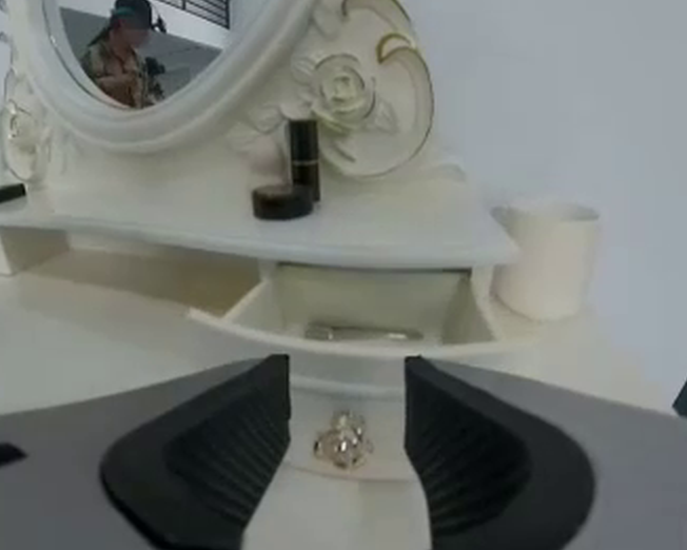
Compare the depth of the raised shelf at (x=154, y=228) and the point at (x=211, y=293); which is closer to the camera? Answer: The raised shelf at (x=154, y=228) is in front.
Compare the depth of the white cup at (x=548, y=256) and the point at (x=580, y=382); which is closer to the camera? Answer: The point at (x=580, y=382) is in front.
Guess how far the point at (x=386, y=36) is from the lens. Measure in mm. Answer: Approximately 239 mm.
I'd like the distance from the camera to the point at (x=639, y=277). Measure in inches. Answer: That's 13.6 in.
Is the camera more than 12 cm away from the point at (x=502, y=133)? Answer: Yes
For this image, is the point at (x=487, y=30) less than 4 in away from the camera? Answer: No
